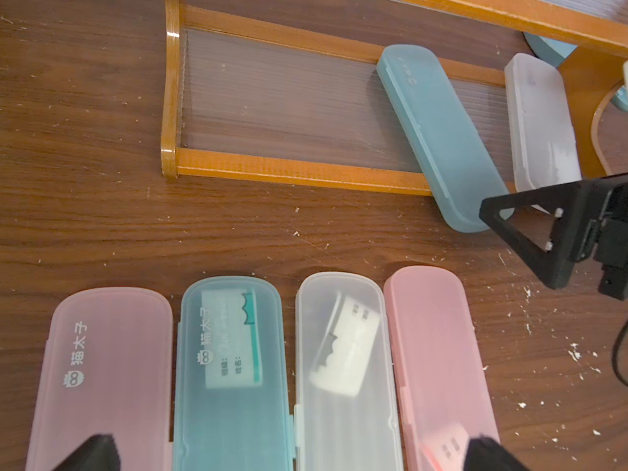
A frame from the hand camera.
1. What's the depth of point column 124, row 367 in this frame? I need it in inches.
Approximately 8.3 in.
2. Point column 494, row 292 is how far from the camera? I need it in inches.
I'd say 13.7 in.
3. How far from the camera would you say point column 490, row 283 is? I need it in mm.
The camera is 353 mm from point column 490, row 283.
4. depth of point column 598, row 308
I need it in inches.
Looks like 15.1 in.
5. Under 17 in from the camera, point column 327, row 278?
Yep.
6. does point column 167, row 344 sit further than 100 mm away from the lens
Yep.
